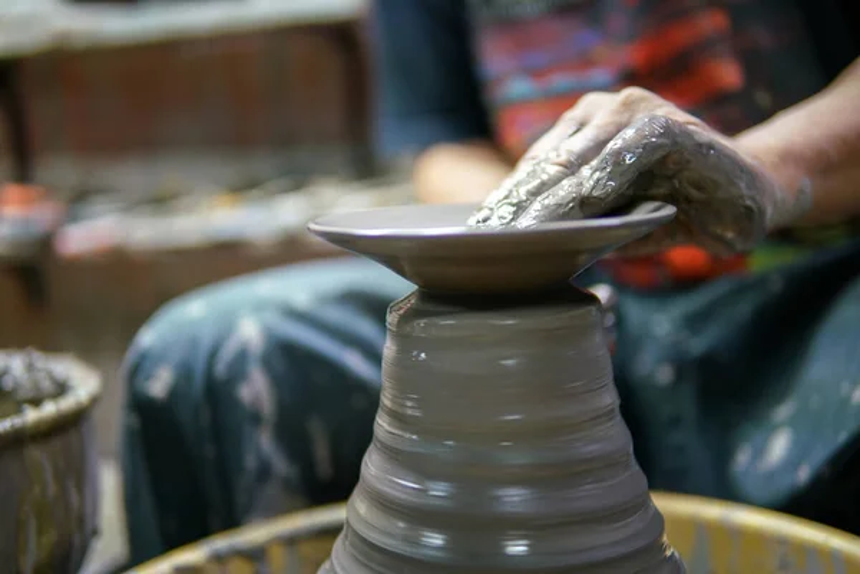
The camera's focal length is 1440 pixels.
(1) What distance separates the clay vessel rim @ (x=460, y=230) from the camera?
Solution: 65.7 centimetres
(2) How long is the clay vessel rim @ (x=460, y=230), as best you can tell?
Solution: 18.0 centimetres
